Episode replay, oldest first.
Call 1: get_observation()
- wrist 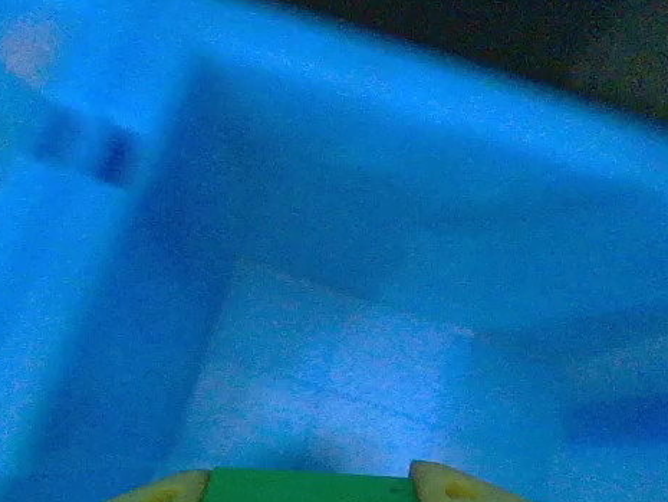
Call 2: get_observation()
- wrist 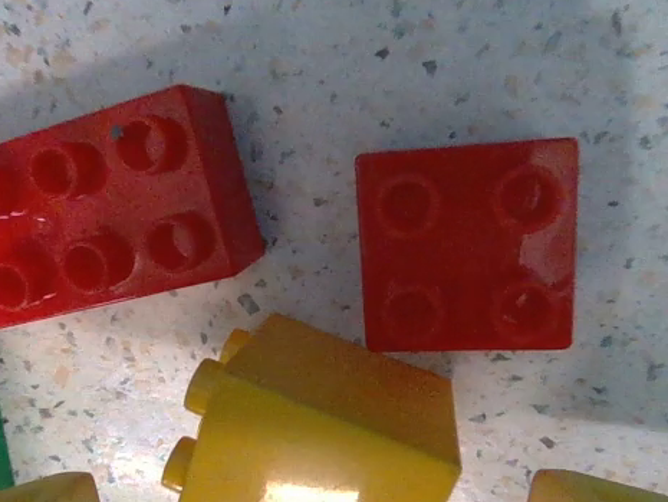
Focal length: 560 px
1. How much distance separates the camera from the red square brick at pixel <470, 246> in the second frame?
Along the camera's viewing axis, the red square brick at pixel <470, 246> in the second frame is 0.085 m out.
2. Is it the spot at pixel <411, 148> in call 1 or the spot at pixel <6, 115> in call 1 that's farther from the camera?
Given the spot at pixel <411, 148> in call 1 and the spot at pixel <6, 115> in call 1, the farther one from the lens is the spot at pixel <6, 115> in call 1.
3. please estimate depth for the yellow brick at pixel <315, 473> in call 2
The camera is separated from the yellow brick at pixel <315, 473> in call 2 by 0.082 m.
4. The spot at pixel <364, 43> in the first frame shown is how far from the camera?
The distance from the camera to the spot at pixel <364, 43> in the first frame shown is 0.102 m.
